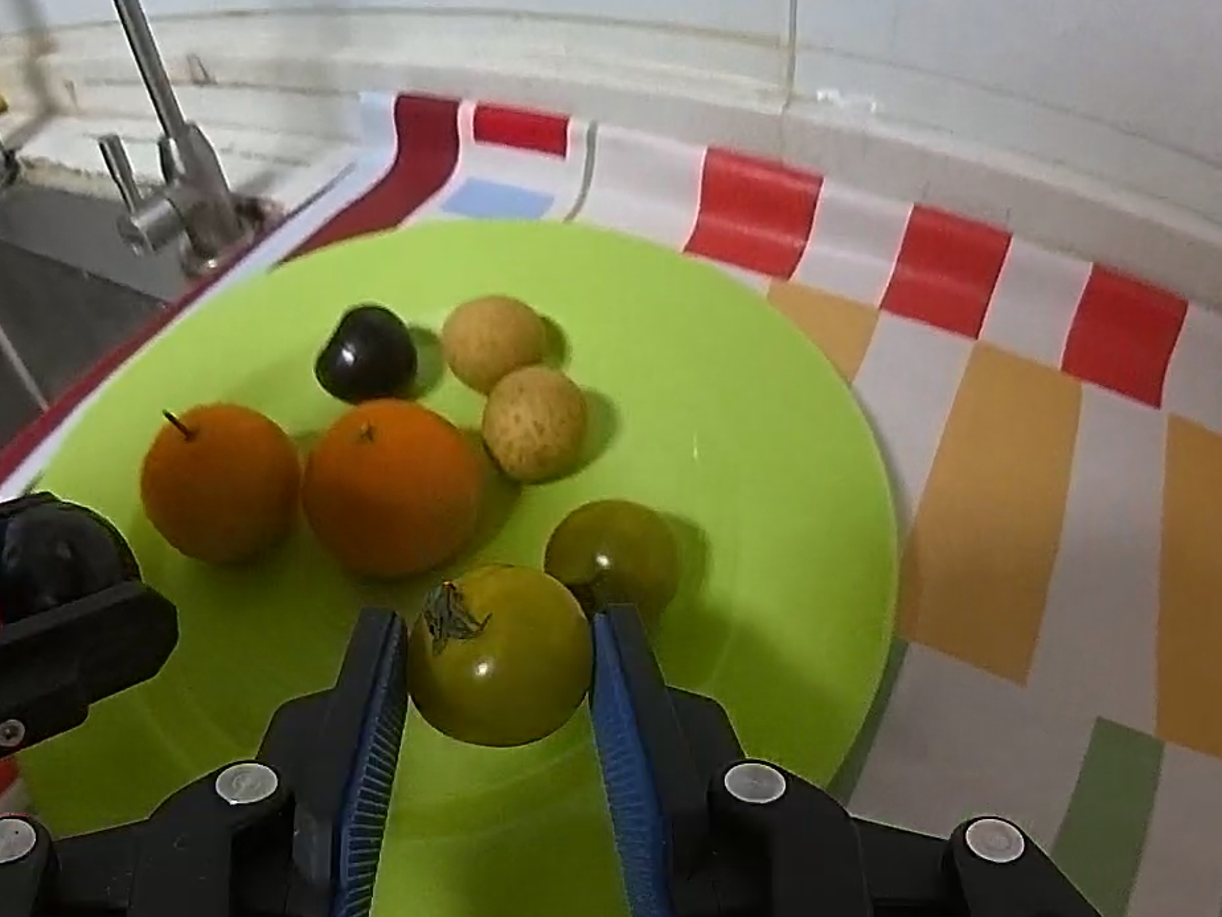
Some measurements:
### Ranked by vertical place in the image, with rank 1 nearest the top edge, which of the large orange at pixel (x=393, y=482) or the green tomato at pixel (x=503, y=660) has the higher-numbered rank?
the green tomato

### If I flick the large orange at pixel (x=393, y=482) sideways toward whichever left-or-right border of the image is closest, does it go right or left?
left

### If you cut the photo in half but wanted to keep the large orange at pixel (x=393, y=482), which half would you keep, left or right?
left

